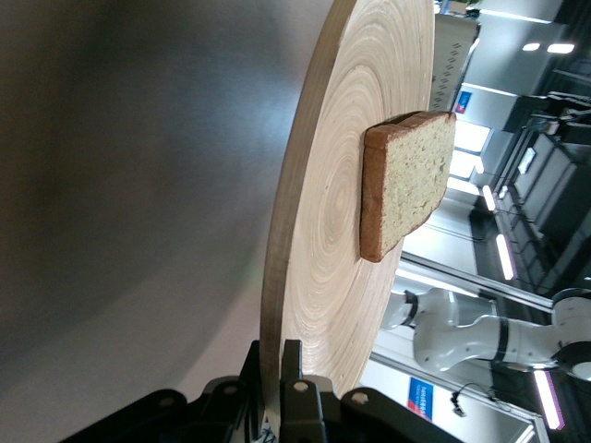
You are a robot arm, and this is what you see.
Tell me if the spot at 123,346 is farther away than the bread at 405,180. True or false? false
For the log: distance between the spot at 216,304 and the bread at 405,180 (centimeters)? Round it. approximately 20 cm
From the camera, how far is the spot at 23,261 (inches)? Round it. approximately 5 in
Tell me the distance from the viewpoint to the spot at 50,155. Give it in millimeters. approximately 130 mm
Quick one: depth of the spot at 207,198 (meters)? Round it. approximately 0.25 m
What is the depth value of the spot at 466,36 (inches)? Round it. approximately 27 in
